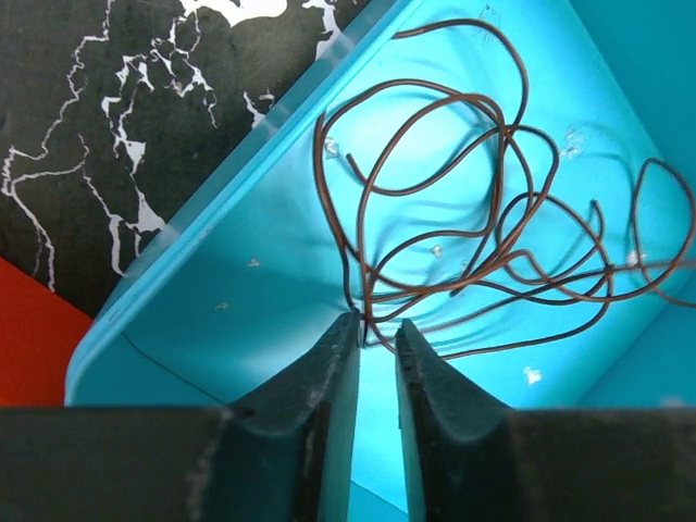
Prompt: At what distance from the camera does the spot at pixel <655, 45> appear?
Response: Somewhere near 0.14 m.

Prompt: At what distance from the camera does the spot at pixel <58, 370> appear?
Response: Somewhere near 0.12 m.

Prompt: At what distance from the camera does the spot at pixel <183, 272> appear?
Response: Somewhere near 0.15 m.

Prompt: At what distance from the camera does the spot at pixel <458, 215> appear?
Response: Somewhere near 0.17 m.

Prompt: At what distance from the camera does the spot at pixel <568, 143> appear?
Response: Somewhere near 0.17 m.

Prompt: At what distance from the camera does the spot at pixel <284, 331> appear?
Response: Somewhere near 0.16 m.

